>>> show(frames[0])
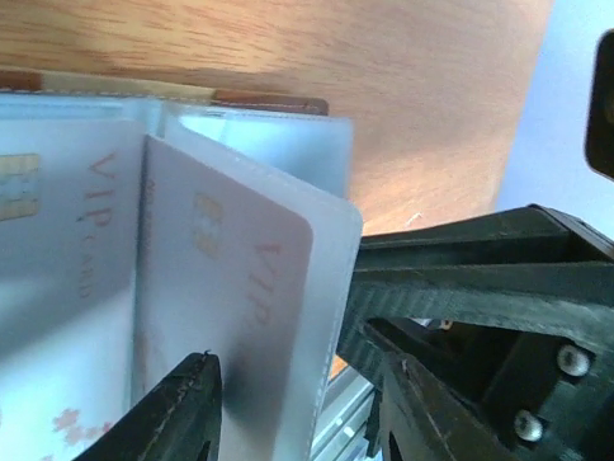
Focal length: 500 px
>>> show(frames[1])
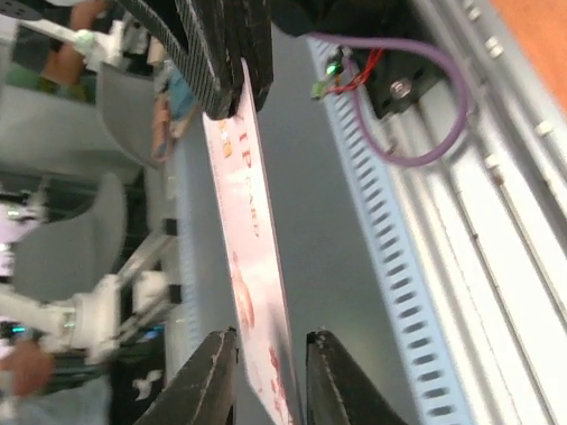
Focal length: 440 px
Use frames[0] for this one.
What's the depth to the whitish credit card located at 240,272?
8.8 cm.

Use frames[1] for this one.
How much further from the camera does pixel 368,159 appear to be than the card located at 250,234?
27.9 cm.

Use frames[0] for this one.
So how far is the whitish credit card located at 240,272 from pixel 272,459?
3.4 cm.

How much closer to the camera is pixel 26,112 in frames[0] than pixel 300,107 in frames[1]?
39.8 cm.

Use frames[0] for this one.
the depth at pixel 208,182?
9.0 cm.

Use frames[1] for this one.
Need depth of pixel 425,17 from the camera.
34.4 cm.

